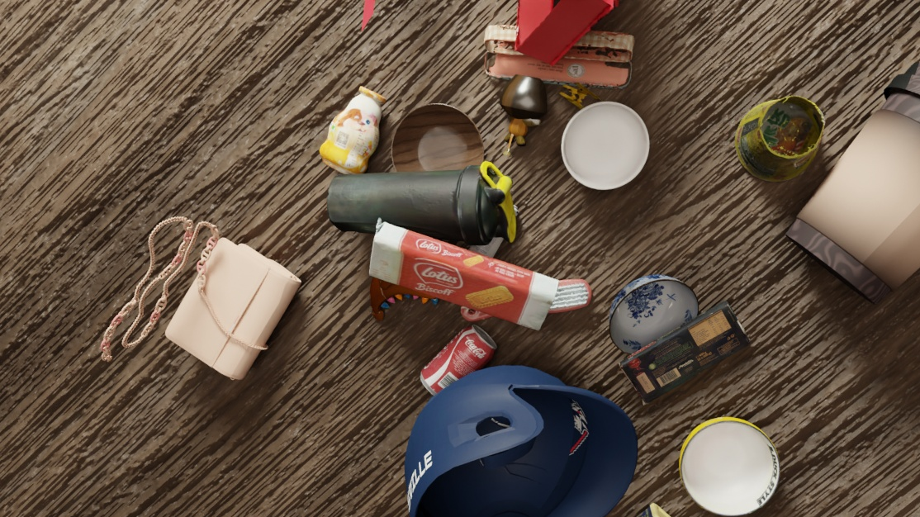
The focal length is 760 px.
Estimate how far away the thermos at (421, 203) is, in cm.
91.4
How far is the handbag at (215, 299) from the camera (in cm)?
93.5
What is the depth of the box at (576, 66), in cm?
92.9
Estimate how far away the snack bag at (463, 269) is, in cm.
90.6
